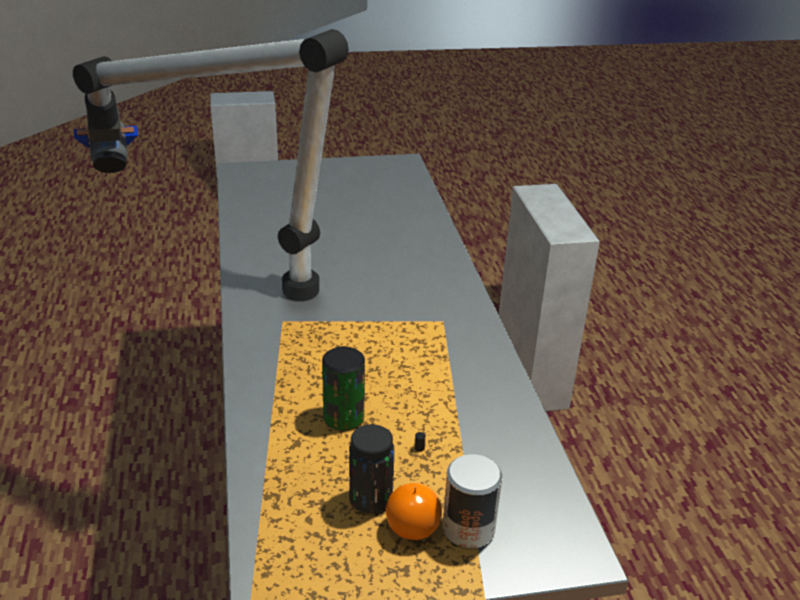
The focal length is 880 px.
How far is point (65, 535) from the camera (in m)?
2.231
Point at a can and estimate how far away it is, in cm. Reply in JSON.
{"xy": [471, 500], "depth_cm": 113.9}
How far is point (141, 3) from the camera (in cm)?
460.8
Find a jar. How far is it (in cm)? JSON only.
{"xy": [371, 468], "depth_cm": 118.5}
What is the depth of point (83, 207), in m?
3.698
